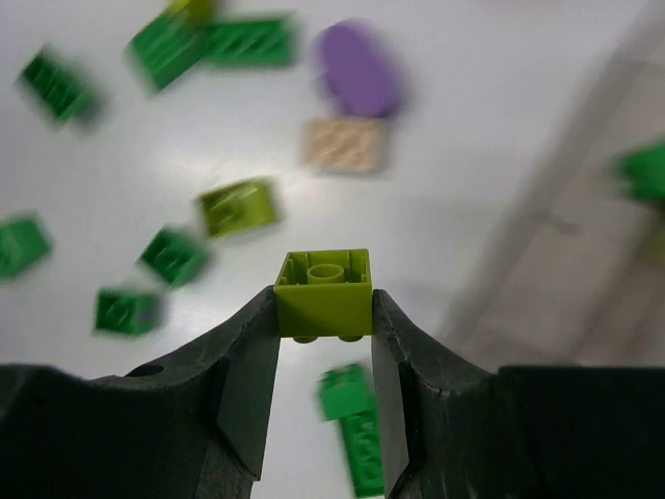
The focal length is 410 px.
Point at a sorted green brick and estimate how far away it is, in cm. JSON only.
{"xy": [171, 255], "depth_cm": 27.7}
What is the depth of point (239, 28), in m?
0.28
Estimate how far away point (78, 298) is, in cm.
30.7
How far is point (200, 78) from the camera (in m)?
0.29
